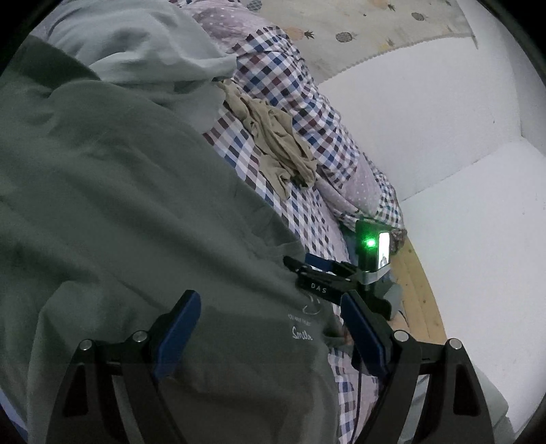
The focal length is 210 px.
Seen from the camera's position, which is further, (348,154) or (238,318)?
(348,154)

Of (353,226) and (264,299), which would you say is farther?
(353,226)

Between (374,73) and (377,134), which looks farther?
(377,134)

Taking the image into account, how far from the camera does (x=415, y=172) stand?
123.9 centimetres

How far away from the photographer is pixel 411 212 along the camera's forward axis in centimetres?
133.0

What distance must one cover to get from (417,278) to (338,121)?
98.5cm

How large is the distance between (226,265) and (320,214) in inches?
23.88

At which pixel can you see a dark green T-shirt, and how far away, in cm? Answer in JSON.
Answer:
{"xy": [137, 222], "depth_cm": 12.4}

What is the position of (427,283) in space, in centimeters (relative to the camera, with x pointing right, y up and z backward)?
(92.7, -27.6, -94.8)

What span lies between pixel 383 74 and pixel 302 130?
796 millimetres

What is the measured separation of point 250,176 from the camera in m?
0.36

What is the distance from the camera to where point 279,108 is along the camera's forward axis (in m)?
0.59

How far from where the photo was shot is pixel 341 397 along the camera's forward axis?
30.1cm

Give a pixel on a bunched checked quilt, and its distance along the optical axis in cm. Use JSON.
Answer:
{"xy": [358, 191], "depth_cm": 83.2}

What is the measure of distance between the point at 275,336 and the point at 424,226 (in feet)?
4.87

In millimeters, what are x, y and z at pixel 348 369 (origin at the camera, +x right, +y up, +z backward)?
(205, -343, -436)

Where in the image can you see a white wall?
[461, 137]

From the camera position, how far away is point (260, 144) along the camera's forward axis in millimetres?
461

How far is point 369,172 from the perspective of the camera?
2.805 feet

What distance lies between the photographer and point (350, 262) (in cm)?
100.3
